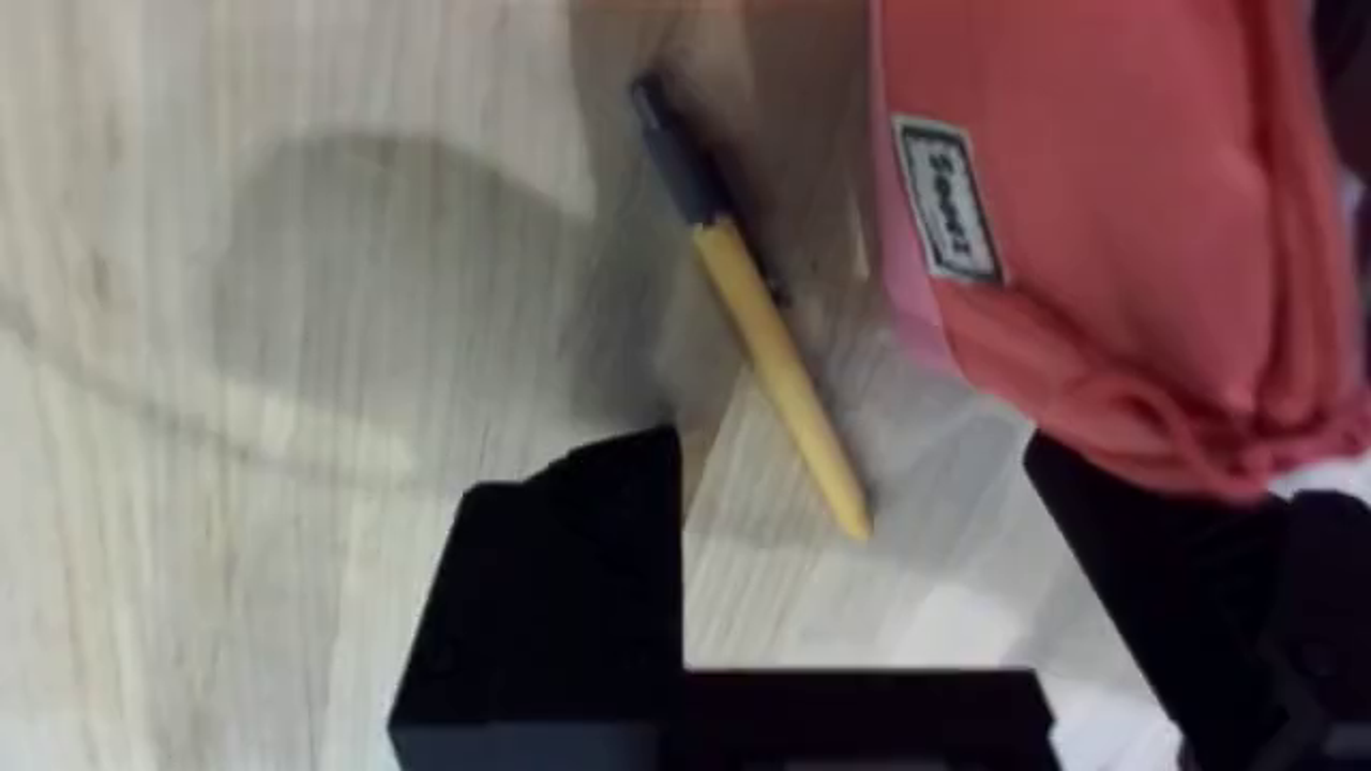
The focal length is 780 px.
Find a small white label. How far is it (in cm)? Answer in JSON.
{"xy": [935, 142], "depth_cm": 14.2}
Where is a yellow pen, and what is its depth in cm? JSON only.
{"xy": [688, 170], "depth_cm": 16.8}
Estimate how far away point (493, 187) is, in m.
0.17
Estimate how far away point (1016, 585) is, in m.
0.27
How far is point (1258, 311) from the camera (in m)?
0.11
